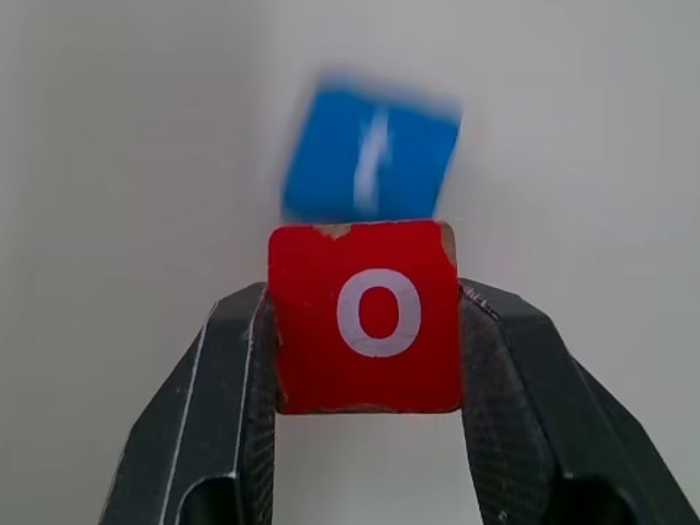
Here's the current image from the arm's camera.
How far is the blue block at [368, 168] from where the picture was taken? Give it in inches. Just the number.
4.5
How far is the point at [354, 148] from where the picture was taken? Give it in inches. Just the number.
4.6
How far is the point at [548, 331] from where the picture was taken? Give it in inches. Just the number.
3.0
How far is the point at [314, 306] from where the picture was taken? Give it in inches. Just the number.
3.8
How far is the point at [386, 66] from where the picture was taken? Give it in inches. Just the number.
4.9
